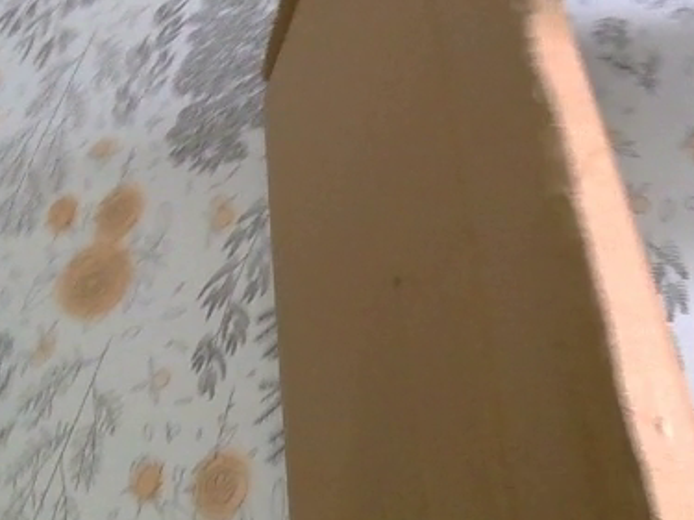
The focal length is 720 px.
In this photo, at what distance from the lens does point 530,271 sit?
0.130 m

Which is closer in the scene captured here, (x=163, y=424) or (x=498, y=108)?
(x=498, y=108)

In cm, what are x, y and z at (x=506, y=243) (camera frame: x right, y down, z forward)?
(3.1, -0.3, 14.0)

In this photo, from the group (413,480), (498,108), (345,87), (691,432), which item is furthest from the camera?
(345,87)

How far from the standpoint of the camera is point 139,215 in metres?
0.411

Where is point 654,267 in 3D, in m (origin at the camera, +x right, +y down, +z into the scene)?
(0.130, 0.003, 0.295)

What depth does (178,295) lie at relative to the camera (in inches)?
14.82

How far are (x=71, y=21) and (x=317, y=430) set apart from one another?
37.5cm

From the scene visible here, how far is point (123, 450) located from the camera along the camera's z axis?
0.345 m

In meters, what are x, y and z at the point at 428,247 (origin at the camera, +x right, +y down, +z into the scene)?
(0.021, -0.003, 0.181)

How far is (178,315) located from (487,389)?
0.252 metres

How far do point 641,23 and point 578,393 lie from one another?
301mm

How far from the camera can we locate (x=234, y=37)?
1.482 feet

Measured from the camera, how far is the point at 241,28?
0.453 metres

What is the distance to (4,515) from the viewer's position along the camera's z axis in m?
0.352

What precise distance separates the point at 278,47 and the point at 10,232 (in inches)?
7.93

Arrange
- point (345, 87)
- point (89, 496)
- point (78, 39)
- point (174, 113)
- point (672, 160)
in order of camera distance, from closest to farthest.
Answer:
point (345, 87) < point (672, 160) < point (89, 496) < point (174, 113) < point (78, 39)

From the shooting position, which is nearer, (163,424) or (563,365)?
(563,365)

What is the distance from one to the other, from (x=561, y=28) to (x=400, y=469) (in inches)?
4.51

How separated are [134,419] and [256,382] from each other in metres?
0.064

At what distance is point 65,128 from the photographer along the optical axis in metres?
0.466

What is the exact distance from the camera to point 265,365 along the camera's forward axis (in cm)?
33.9

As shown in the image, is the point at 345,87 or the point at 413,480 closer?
the point at 413,480
